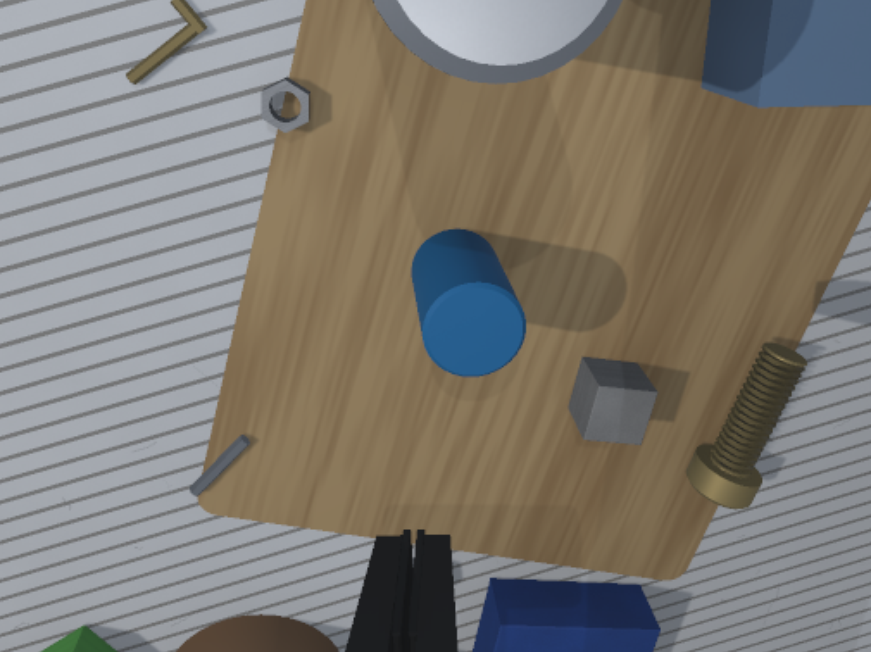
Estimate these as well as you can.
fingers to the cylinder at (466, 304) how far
The gap is 13.0 centimetres.

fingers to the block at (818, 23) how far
The gap is 21.2 centimetres.

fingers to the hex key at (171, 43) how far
The gap is 20.5 centimetres.

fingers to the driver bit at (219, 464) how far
The gap is 22.0 centimetres.

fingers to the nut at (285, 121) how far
The gap is 18.5 centimetres.

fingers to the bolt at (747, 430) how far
The gap is 24.2 centimetres.

